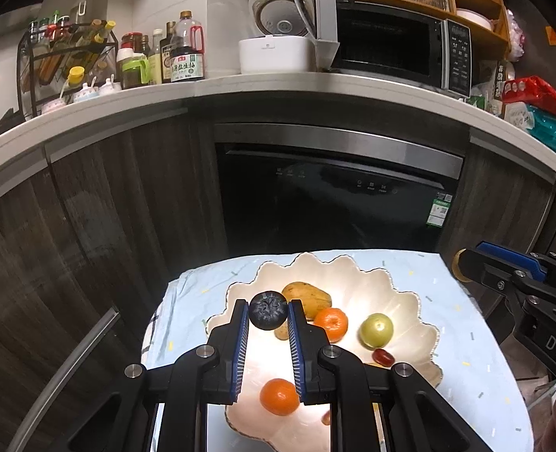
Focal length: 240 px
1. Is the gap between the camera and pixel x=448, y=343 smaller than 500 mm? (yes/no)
yes
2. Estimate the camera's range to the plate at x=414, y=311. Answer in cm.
approximately 26.9 cm
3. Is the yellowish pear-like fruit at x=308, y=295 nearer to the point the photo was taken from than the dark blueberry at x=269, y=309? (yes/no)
no
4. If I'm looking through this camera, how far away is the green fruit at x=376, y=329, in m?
approximately 0.264 m
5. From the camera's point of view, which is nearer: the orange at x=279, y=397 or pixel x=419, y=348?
the orange at x=279, y=397
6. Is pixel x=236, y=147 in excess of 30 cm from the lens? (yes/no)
yes
